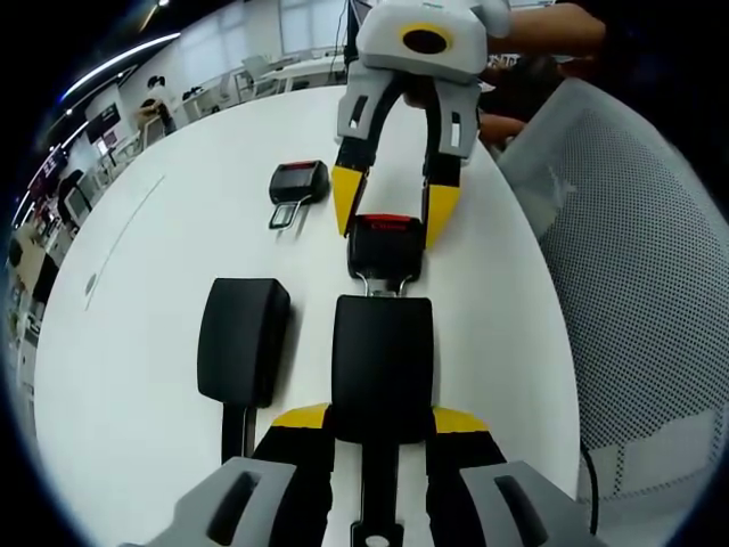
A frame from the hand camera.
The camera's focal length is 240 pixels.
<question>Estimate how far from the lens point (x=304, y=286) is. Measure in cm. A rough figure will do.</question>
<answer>17 cm from the camera.</answer>
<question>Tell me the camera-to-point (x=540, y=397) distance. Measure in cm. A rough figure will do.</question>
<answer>I'd estimate 13 cm.</answer>
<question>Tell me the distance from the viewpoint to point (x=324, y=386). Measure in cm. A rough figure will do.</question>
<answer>The camera is 13 cm from point (x=324, y=386).</answer>
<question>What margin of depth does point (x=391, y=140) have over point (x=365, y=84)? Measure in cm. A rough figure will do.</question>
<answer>Close to 15 cm.</answer>
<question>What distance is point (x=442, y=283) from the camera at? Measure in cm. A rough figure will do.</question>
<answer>17 cm.</answer>
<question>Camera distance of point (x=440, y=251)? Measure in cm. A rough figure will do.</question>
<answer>The depth is 18 cm.</answer>
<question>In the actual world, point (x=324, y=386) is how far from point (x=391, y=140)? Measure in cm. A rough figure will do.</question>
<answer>Around 30 cm.</answer>
